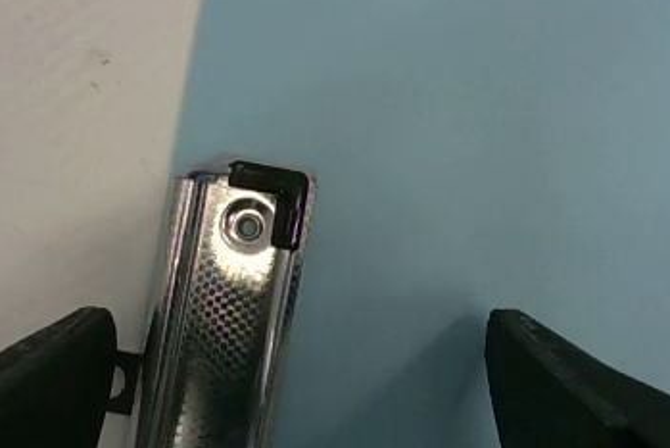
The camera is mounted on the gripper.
With the camera turning leftward, would whatever is at the centre of the current view leave the shot earlier or later than the blue board at (571, 100)? later
If you stood where the camera is, facing the same way, which way, right or left, would you turn your head to look straight at the metal clip? left
